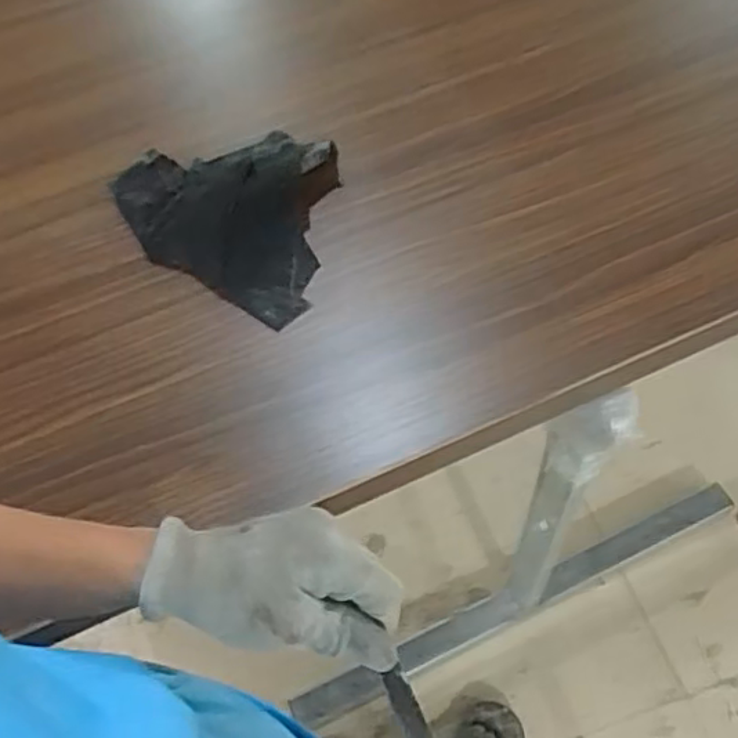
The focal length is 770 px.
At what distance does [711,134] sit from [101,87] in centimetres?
59.1

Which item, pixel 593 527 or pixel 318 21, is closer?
pixel 318 21

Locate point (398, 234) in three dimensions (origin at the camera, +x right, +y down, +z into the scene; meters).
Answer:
(0.025, -0.114, 0.653)

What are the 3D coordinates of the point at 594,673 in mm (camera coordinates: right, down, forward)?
(368, 497, 1255)

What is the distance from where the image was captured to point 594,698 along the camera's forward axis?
1239mm

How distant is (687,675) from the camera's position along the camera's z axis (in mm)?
1239

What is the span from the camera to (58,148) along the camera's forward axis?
749mm

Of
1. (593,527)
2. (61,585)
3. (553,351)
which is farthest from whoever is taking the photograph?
(593,527)

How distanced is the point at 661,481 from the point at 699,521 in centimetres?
9.4

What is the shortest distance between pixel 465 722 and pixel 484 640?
0.453ft

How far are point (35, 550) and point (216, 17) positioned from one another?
655mm

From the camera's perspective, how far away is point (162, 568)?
380mm

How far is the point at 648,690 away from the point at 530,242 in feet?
2.99

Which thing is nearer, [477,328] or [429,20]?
[477,328]

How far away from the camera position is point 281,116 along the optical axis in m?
0.74

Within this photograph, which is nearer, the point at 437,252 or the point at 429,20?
the point at 437,252

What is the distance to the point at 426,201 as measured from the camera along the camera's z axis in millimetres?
671

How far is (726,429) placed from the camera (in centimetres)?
143.3

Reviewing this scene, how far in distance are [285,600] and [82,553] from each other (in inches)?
4.12

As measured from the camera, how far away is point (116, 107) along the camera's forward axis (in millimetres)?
777

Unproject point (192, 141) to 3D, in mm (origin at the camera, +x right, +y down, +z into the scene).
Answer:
(-168, -217, 735)

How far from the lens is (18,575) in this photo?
14.65 inches

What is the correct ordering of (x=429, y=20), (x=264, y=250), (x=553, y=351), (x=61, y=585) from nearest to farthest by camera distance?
(x=61, y=585) < (x=553, y=351) < (x=264, y=250) < (x=429, y=20)
